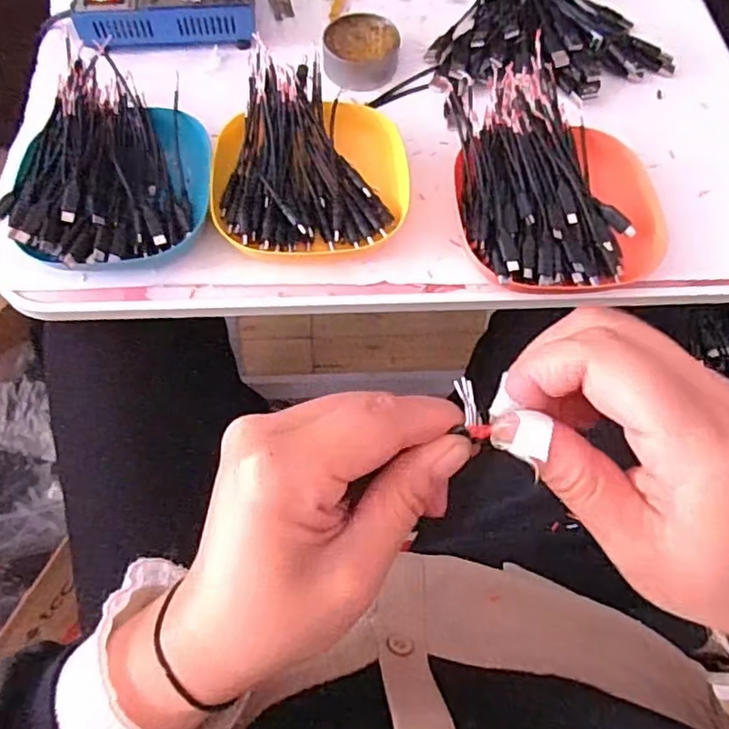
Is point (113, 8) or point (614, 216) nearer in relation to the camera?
point (614, 216)

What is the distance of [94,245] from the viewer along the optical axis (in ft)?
1.27

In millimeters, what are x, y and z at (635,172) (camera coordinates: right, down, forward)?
(192, -137, 439)

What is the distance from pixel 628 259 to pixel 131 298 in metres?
0.35

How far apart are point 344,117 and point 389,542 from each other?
34.8cm

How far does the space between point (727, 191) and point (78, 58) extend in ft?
1.63

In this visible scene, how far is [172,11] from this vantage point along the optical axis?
0.48 metres

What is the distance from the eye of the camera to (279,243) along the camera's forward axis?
406 mm

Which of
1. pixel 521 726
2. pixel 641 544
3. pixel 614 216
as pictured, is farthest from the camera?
pixel 614 216

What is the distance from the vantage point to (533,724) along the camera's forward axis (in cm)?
25.9

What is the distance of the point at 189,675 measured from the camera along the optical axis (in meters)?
0.21

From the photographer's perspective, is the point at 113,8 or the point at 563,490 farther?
the point at 113,8

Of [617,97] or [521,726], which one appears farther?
[617,97]

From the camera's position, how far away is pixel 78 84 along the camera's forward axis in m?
0.43

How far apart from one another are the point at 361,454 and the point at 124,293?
29.1 cm

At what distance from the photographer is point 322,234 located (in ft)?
1.39

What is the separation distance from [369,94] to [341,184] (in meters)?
0.11

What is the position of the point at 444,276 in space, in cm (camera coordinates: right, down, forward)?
(5.6, -6.2, 43.0)

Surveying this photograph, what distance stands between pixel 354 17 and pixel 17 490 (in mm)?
629

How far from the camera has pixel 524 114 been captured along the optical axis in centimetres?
43.8

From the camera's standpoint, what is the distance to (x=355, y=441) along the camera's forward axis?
0.20m

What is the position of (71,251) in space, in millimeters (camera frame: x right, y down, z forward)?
(-190, -73, 379)

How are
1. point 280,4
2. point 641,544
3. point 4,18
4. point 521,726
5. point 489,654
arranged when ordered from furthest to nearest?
point 4,18 → point 280,4 → point 489,654 → point 521,726 → point 641,544
